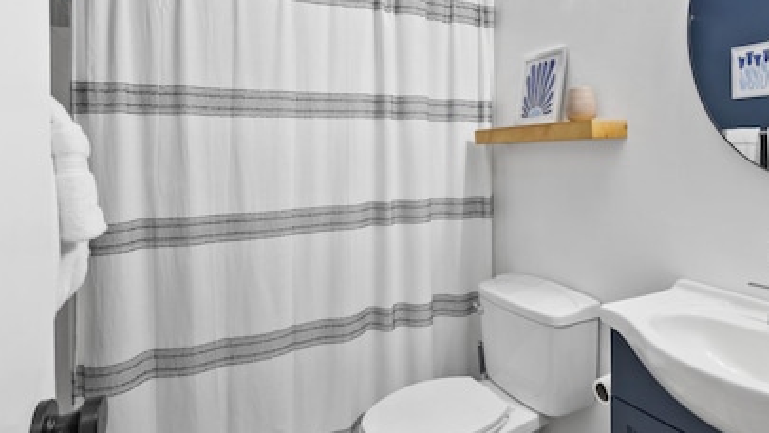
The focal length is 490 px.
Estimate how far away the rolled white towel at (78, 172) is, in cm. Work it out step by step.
Edge pixels: (52, 96), (66, 244)
Physical span ≈ 26.1 cm
Span in the image = √((66 − 52)² + (244 − 96)²) = 149 px
Distance from the camera = focal length × physical span / span in the image = 490 × 26.1 / 149 = 85.8 cm
